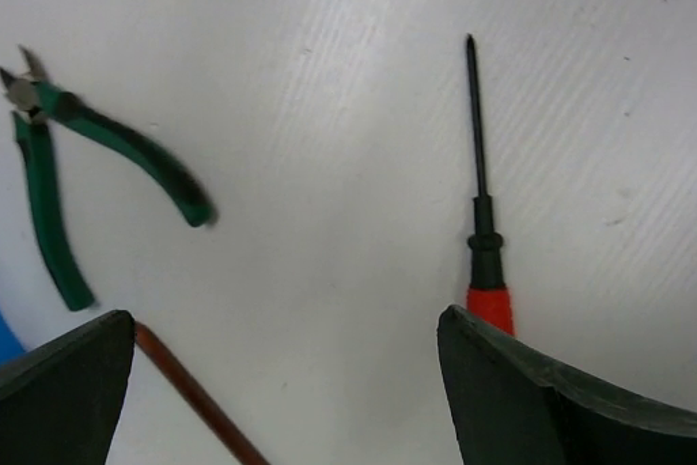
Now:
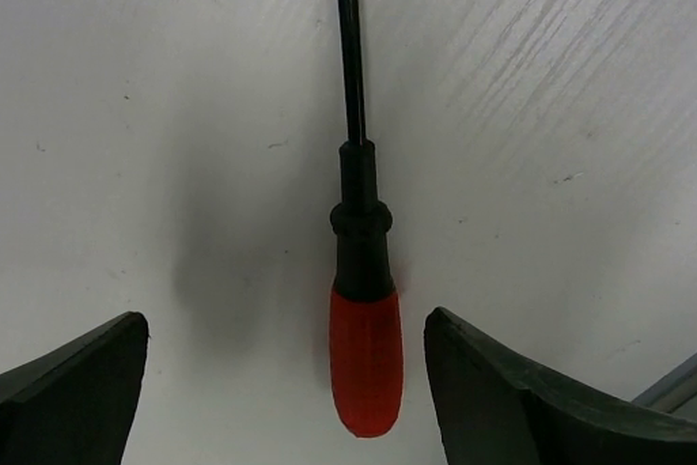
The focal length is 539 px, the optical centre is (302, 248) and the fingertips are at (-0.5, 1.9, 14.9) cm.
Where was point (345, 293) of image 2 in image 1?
[475, 285]
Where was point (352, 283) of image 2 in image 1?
[479, 278]
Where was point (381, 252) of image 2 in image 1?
[496, 261]
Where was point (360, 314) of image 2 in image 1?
[484, 298]
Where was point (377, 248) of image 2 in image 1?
[493, 258]
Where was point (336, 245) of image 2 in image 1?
[471, 256]
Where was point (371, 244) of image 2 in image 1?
[490, 255]
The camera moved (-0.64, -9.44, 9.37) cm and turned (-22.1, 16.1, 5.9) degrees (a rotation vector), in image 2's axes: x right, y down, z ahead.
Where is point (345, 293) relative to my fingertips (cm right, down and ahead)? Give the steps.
Match in image 1: (475, 285)
Lens distortion: small
With the camera's turn undone = (475, 285) rotated by (22.1, -16.1, -5.9) degrees = (313, 63)
Shift in y = 63 - 293 = -230 px
Pixels from centre = 63 - 248 = -185 px
Depth = (focal length * move down - pixels from centre * move ahead) / shift = (539 * (-9.44) - (-185) * 9.37) / (-230) = (-5088.16 - (-1733.45)) / (-230) = -3354.71 / (-230) = 14.6 cm
Right of the camera = (x - centre x) * depth / focal length = (345 - 302) * 14.6 / 539 = 1.2 cm
Down from the camera = (y - centre y) * depth / focal length = (293 - 248) * 14.6 / 539 = 1.2 cm
From the fingertips = (right, down, depth) - fingertips = (1.2, 1.2, 14.6) - (-0.5, 1.9, 14.9) = (1.7, -0.7, -0.3) cm
Would closing now pinch that exact spot? yes
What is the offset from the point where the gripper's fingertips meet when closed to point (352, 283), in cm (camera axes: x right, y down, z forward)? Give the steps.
Match in image 1: (479, 278)
Lens distortion: small
With the camera's turn undone = (479, 278) rotated by (22.1, -16.1, -5.9) degrees = (317, 55)
Shift in y = 55 - 283 = -228 px
Pixels from centre = 55 - 248 = -193 px
Depth = (focal length * move down - pixels from centre * move ahead) / shift = (539 * (-9.44) - (-193) * 9.37) / (-228) = (-5088.16 - (-1808.41)) / (-228) = -3279.75 / (-228) = 14.4 cm
Right of the camera = (x - centre x) * depth / focal length = (352 - 302) * 14.4 / 539 = 1.3 cm
Down from the camera = (y - centre y) * depth / focal length = (283 - 248) * 14.4 / 539 = 0.9 cm
From the fingertips = (right, down, depth) - fingertips = (1.3, 0.9, 14.4) - (-0.5, 1.9, 14.9) = (1.8, -1.0, -0.5) cm
Would closing now pinch that exact spot? maybe
